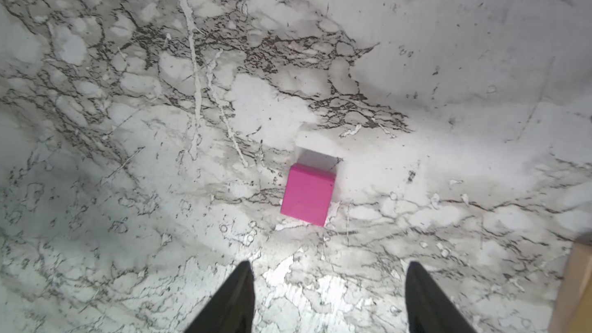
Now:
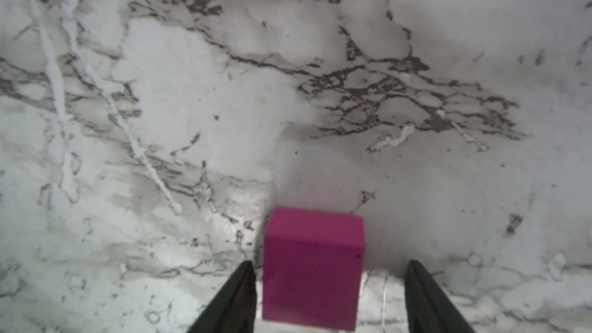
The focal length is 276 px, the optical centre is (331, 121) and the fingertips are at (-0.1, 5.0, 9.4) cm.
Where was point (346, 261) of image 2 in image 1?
[326, 185]
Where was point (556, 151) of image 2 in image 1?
[427, 139]
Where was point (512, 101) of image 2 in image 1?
[405, 114]
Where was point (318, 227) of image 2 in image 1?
[314, 171]
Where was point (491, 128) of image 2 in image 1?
[396, 127]
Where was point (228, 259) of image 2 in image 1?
[268, 193]
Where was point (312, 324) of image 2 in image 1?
[308, 226]
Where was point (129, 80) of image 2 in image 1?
[232, 100]
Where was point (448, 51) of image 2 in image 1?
[375, 91]
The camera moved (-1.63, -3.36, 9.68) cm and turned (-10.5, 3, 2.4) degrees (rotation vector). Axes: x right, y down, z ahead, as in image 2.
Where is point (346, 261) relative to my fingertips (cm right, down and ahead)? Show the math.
In image 1: (326, 185)
Lens distortion: small
Without the rotation = (326, 185) rotated by (10.5, -3, -2.4) degrees = (313, 134)
Parallax in y = 134 - 261 = -127 px
Pixels from centre = 134 - 121 = 13 px
Depth = (focal length * move down - pixels from centre * move ahead) / parallax = (276 * (-3.36) - 13 * 9.68) / (-127) = (-927.36 - 125.84) / (-127) = -1053.2 / (-127) = 8.3 cm
Right of the camera ~ 0.4 cm
Down from the camera ~ 3.9 cm
From the fingertips = (right, down, depth) - fingertips = (0.4, 3.9, 8.3) - (-0.1, 5.0, 9.4) = (0.5, -1.1, -1.1) cm
Would closing now pinch that exact spot? maybe
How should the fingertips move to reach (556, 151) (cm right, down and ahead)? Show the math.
In image 1: (427, 139)
Lens distortion: small
Without the rotation = (427, 139) rotated by (10.5, -3, -2.4) degrees = (411, 85)
Parallax in x = 411 - 556 = -145 px
Pixels from centre = 411 - 331 = 80 px
Depth = (focal length * move right - pixels from centre * move ahead) / parallax = (276 * (-1.63) - 80 * 9.68) / (-145) = (-449.88 - 774.4) / (-145) = -1224.28 / (-145) = 8.4 cm
Right of the camera = (x - centre x) * depth / focal length = (556 - 331) * 8.4 / 276 = 6.8 cm
Down from the camera = (y - centre y) * depth / focal length = (151 - 121) * 8.4 / 276 = 0.9 cm
From the fingertips = (right, down, depth) - fingertips = (6.8, 0.9, 8.4) - (-0.1, 5.0, 9.4) = (6.9, -4.1, -1.0) cm
Would closing now pinch that exact spot? no
